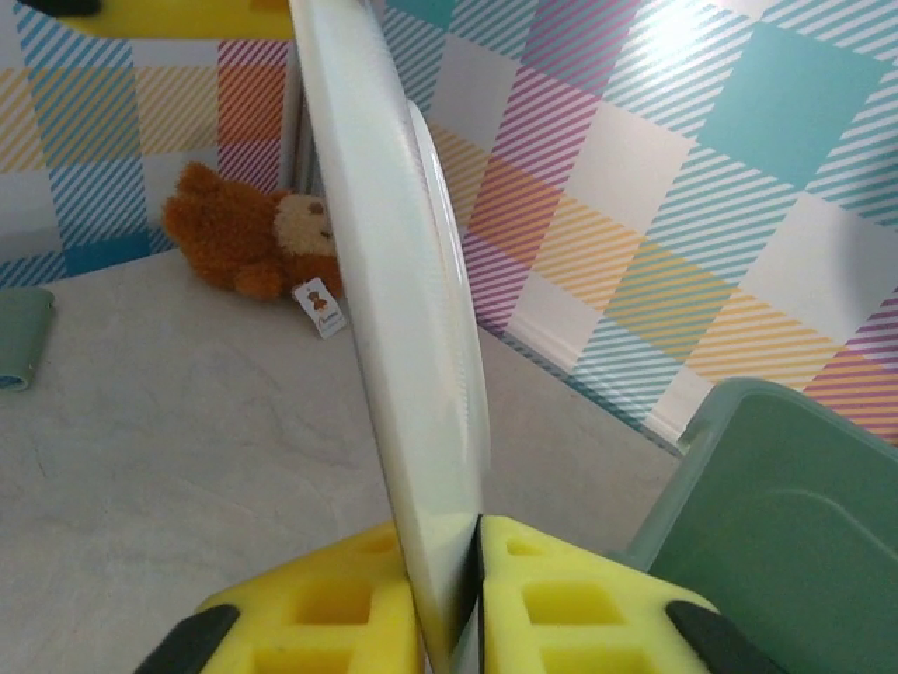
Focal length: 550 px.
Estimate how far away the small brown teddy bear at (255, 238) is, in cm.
53.9
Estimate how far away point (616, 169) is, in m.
0.481
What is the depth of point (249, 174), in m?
0.676
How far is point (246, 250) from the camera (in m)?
0.511
